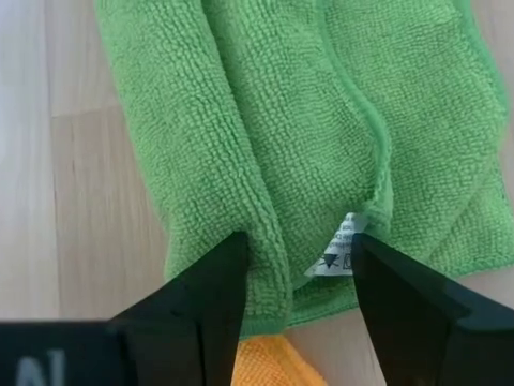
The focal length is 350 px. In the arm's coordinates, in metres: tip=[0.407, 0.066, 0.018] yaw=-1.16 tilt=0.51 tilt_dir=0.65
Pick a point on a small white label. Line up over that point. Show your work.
Small white label: at (339, 246)
Going straight down, the gripper lands at: (306, 253)
Error right in the picture ≈ 0.010 m
Error up in the picture ≈ 0.002 m
Picture right, in the arm's axes = (cos(yaw), sin(yaw)) = (cos(-1.16), sin(-1.16)) = (0.399, -0.917)
Picture up, in the arm's axes = (-sin(yaw), cos(yaw)) = (0.917, 0.399)
Move = error right × picture right + error up × picture up = 0.010 × (0.399, -0.917) + 0.002 × (0.917, 0.399) = (0.006, -0.008) m
New position = tip + move = (0.407, 0.066) + (0.006, -0.008) = (0.413, 0.058) m
Distance to move = √(0.006² + (-0.008)²) = 0.010 m
Lined up already (within 0.02 m)? 0.010 < 0.02, so yes
